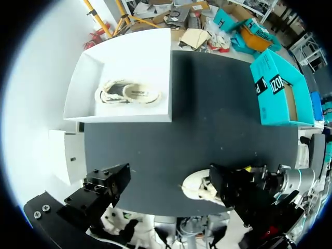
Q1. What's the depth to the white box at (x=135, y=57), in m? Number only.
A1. 0.387

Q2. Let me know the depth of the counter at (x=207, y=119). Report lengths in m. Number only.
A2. 0.357

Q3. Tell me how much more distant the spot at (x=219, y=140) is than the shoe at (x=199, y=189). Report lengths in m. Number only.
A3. 0.063

